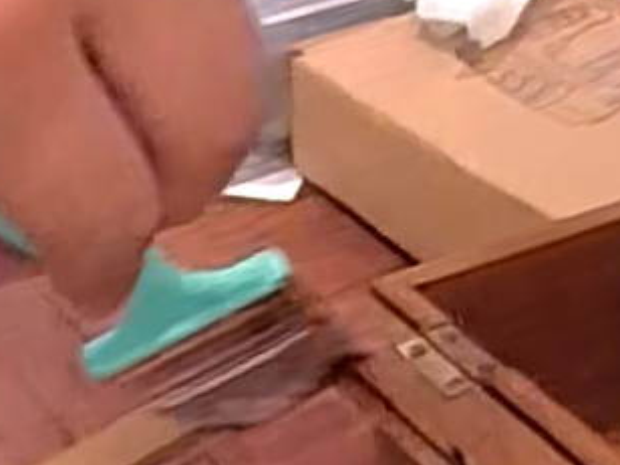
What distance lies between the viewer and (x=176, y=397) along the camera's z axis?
0.335 metres

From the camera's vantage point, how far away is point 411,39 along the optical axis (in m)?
0.576

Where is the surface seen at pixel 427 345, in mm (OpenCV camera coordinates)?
(29, 28, 356)

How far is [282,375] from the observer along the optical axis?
34.1cm

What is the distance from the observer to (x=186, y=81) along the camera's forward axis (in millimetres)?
228

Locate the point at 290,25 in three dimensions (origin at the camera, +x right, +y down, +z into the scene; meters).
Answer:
(-0.008, -0.086, 0.587)

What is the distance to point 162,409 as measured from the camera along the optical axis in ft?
1.104

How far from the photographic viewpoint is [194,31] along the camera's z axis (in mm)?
224

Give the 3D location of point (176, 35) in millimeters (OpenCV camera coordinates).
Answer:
(-21, -31, 222)

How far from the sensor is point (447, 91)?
0.543 meters

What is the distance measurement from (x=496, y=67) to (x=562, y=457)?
26.1 cm

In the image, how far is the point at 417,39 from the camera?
57.2cm

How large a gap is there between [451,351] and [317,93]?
0.769ft

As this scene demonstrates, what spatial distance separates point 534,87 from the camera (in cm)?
53.4

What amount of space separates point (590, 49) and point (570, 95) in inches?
1.47
